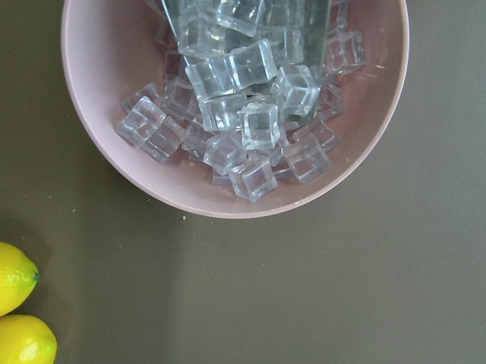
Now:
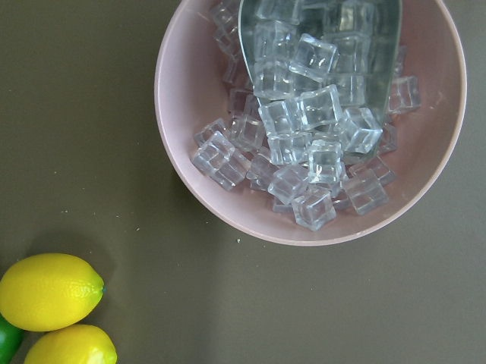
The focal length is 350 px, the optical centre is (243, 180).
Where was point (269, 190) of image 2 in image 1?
[205, 161]
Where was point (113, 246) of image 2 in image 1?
[47, 230]
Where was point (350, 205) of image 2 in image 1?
[293, 174]
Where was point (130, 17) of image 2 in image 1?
out of view
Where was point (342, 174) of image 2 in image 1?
[283, 140]
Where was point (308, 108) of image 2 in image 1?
[240, 66]
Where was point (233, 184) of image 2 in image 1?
[167, 156]
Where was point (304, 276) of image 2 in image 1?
[255, 252]
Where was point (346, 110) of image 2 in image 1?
[281, 68]
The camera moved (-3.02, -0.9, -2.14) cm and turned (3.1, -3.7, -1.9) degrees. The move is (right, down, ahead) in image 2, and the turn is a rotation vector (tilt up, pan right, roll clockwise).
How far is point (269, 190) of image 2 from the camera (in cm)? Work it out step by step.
Same point in image 1: (205, 161)
Lens distortion: small
Without the rotation = (205, 161) rotated by (-3.1, 3.7, 1.9) degrees = (228, 179)
Shift in x = 228 - 269 = -41 px
Pixels from centre = 228 - 243 = -15 px
Depth = (focal length * move right - pixels from centre * move ahead) / shift = (350 * (-3.02) - (-15) * (-2.14)) / (-41) = (-1057 - 32.1) / (-41) = -1089.1 / (-41) = 26.6 cm
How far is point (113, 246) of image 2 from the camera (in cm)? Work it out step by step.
Same point in image 1: (47, 230)
Lens distortion: small
Without the rotation = (47, 230) rotated by (-3.1, 3.7, 1.9) degrees = (72, 241)
Shift in x = 72 - 113 = -41 px
Pixels from centre = 72 - 243 = -171 px
Depth = (focal length * move right - pixels from centre * move ahead) / shift = (350 * (-3.02) - (-171) * (-2.14)) / (-41) = (-1057 - 365.94) / (-41) = -1422.94 / (-41) = 34.7 cm
